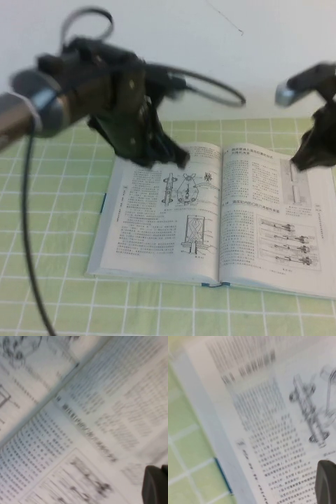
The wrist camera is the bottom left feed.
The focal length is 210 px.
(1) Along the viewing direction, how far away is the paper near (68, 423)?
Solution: That's 21.1 cm.
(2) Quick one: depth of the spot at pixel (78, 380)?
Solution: Its depth is about 21.5 cm.
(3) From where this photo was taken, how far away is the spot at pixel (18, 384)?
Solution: Close to 21.9 cm.
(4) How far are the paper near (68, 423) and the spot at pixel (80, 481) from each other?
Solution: I'd say 6.5 cm.
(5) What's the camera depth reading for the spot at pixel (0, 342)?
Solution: I'd estimate 22.2 cm.
